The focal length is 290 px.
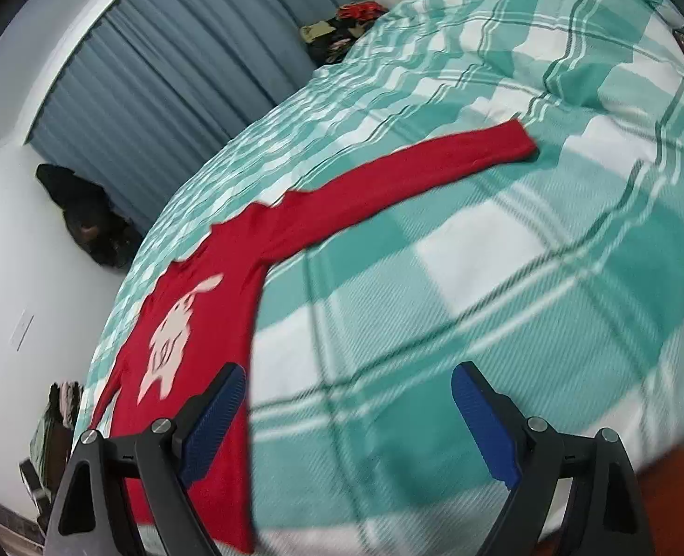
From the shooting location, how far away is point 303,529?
12.8 centimetres

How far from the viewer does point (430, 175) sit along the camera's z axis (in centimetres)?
25.6

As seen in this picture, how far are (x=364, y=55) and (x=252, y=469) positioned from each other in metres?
1.229

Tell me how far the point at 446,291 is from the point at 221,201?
631mm

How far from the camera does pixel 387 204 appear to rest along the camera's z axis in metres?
0.265

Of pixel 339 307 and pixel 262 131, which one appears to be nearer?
pixel 339 307

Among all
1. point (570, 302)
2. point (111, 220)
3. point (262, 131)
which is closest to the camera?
point (570, 302)

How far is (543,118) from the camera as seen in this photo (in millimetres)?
208

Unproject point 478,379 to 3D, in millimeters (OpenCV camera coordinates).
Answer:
(49, 36, 90)

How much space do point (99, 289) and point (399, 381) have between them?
109.58 inches

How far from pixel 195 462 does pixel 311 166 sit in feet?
1.496

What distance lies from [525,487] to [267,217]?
416 mm

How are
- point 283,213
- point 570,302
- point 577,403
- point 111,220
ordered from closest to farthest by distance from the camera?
1. point 577,403
2. point 570,302
3. point 283,213
4. point 111,220

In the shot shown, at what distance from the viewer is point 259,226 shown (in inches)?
15.83

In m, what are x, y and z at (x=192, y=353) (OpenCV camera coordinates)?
(-0.171, 0.085, 0.288)

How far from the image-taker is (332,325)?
210 mm

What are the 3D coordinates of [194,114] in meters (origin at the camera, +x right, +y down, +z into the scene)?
(-1.212, -1.343, 1.852)

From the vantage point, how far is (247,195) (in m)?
0.551

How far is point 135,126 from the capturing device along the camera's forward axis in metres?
1.725

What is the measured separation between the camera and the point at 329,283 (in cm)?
24.3

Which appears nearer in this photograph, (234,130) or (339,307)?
(339,307)

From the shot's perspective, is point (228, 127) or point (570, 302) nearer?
point (570, 302)

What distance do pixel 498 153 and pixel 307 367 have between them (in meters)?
0.253
